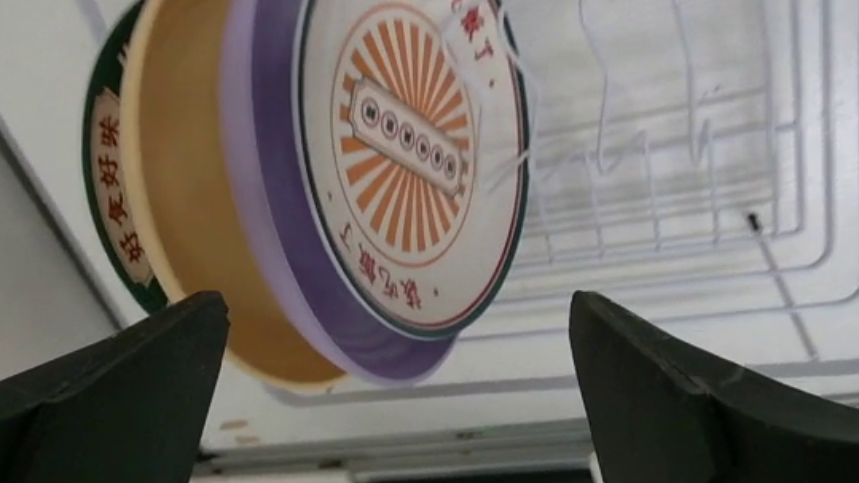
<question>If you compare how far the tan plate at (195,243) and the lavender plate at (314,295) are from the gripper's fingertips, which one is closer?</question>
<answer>lavender plate</answer>
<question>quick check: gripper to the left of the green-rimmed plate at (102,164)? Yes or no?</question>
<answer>no</answer>
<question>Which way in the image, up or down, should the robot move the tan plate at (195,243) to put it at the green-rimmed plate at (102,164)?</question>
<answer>up</answer>
